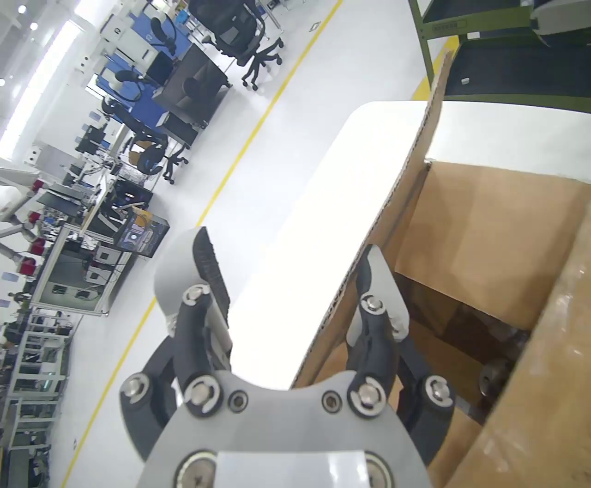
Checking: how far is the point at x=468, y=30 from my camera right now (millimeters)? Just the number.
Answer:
629
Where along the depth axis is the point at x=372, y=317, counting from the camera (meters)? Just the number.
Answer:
0.087
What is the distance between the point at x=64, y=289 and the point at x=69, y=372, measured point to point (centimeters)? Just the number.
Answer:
180.5
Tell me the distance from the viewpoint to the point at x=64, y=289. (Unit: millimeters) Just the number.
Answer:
2670
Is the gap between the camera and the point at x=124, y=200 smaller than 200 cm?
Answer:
no
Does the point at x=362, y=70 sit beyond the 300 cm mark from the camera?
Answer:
no
